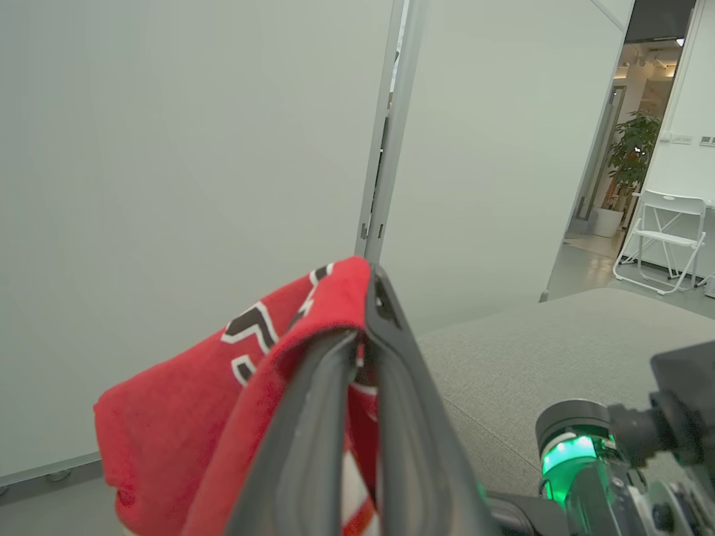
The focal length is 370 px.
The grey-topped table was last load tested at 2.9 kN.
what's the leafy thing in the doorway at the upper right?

a potted plant

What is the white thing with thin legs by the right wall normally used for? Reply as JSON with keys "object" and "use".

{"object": "folding chair", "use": "sitting on"}

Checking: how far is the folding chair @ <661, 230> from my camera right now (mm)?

About 3257 millimeters

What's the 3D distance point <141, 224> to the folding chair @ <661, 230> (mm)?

About 4120 millimeters

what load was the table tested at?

2.9 kN

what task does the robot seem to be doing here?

The gripper is holding up a red cloth, probably to move or fold it.

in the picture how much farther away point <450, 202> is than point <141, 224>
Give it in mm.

About 441 millimeters

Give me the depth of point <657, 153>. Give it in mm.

About 3453 millimeters

